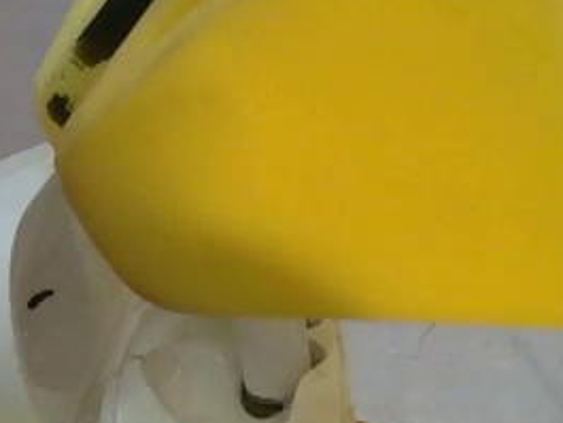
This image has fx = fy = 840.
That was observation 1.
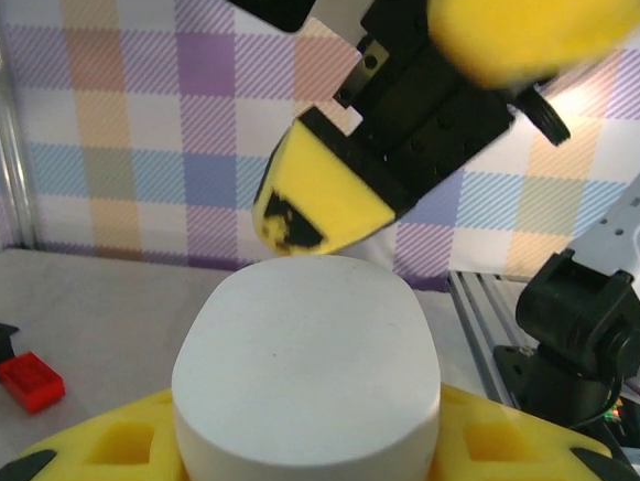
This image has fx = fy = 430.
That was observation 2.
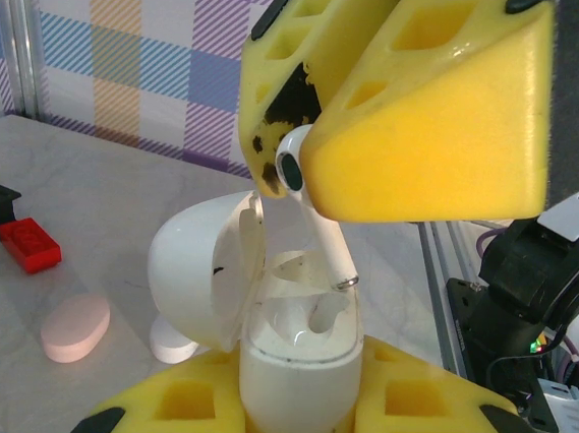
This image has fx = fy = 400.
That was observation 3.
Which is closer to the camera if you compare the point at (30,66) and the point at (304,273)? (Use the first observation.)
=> The nearer one is the point at (304,273).
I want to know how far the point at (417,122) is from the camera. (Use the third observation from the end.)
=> It's roughly 45 mm from the lens.
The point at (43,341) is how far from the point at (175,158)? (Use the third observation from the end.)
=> Around 20 mm.
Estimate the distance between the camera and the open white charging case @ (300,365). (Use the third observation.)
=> Roughly 56 mm.
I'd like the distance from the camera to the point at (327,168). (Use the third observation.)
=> Roughly 60 mm from the viewpoint.
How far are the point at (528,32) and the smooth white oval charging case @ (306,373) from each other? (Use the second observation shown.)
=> ~68 mm
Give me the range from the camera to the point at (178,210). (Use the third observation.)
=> Close to 536 mm.
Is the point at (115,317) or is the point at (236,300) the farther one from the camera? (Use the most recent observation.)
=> The point at (115,317), I'd say.
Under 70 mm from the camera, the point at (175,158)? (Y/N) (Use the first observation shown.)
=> Y
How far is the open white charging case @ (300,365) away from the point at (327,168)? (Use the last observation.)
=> Just about 29 mm.
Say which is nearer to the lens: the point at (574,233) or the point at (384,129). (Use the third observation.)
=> The point at (384,129), I think.
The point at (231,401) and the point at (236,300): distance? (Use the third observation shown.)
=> Straight line: 16 mm.
